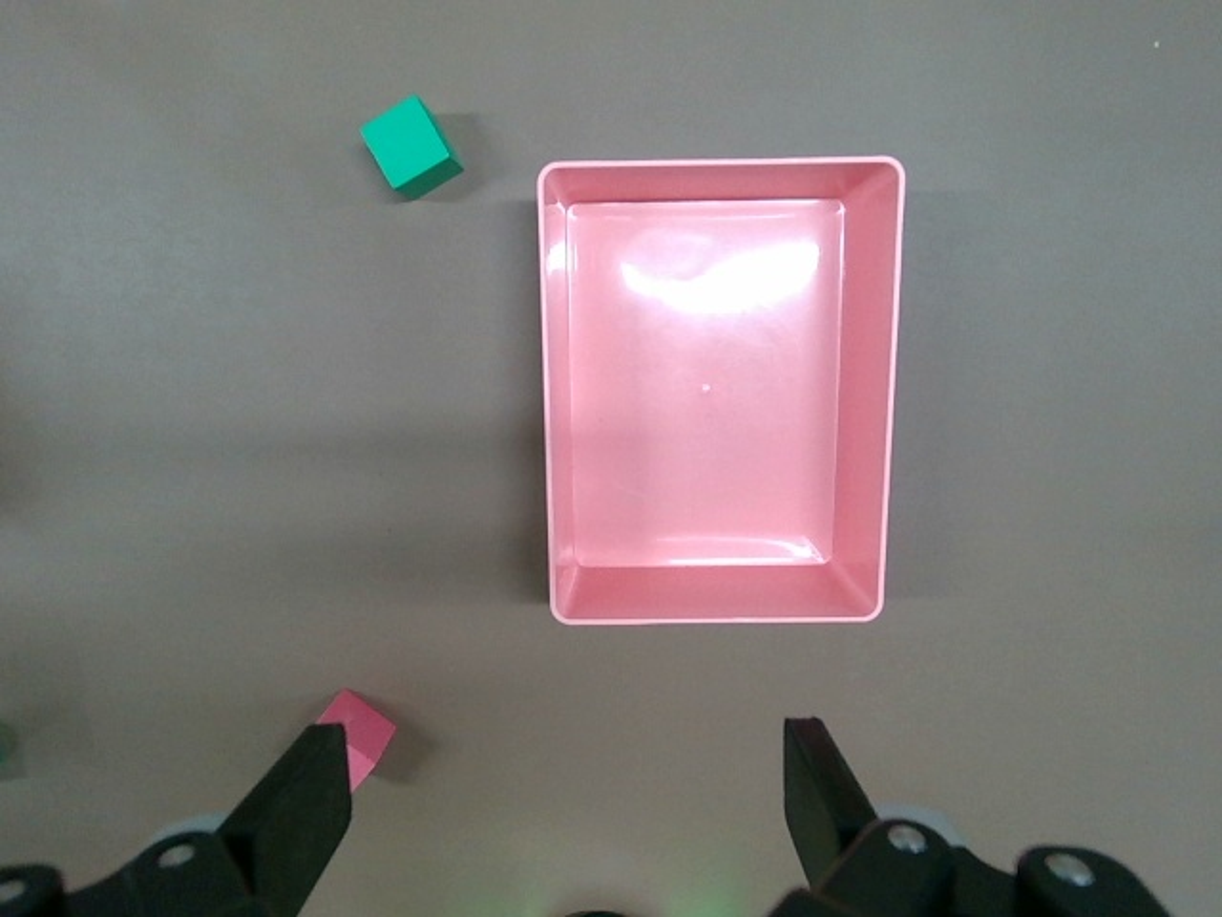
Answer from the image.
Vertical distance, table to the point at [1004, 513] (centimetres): 0.0
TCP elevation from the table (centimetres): 45.6
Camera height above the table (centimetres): 60.5
